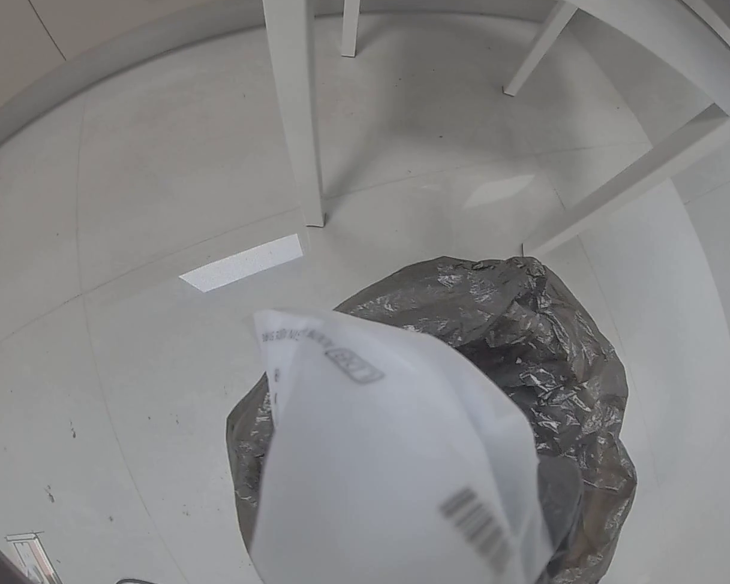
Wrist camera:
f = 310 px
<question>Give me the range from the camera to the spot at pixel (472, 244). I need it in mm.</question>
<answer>450 millimetres</answer>
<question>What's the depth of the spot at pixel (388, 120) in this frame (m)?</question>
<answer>0.49 metres</answer>
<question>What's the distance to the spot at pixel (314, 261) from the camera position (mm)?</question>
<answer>422 millimetres</answer>
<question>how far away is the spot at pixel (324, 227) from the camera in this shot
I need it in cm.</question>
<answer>43 centimetres</answer>
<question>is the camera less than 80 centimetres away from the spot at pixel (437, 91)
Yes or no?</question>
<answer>yes</answer>
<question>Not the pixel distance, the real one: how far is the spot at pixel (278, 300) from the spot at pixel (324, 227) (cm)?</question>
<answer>12 centimetres</answer>
